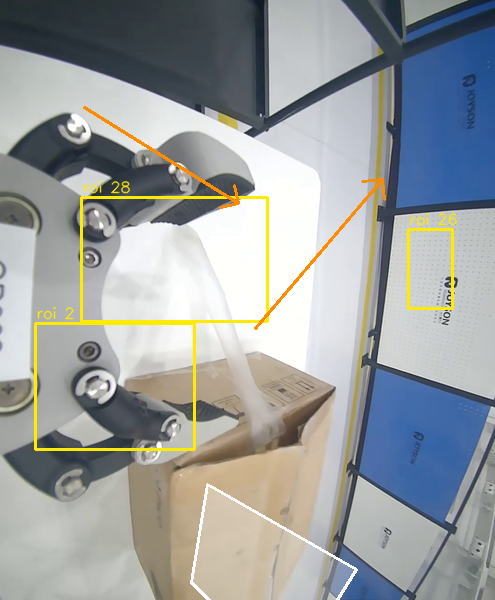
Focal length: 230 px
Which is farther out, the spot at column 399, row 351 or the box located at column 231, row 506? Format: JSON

{"result": "spot at column 399, row 351"}

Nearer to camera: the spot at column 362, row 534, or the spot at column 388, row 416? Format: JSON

{"result": "spot at column 388, row 416"}

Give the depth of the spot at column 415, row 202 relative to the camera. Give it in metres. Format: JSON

{"result_m": 1.85}

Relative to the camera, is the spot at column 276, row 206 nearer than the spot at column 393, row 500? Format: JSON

{"result": true}

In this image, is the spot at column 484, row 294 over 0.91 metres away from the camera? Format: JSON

{"result": true}

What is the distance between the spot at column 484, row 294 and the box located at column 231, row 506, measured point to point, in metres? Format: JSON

{"result_m": 2.31}

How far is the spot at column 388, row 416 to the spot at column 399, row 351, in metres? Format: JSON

{"result_m": 0.75}

